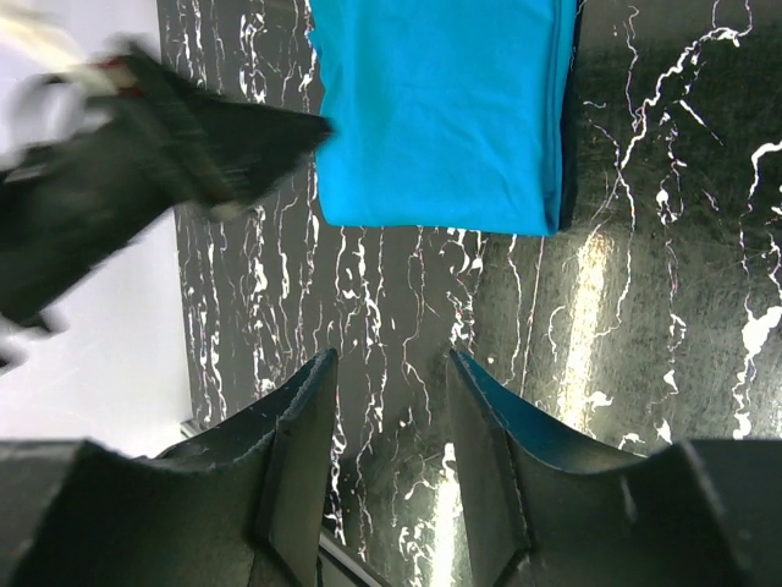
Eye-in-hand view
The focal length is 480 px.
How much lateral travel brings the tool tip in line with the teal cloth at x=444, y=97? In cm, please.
3.6 cm right
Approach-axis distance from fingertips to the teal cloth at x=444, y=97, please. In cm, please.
about 23.6 cm
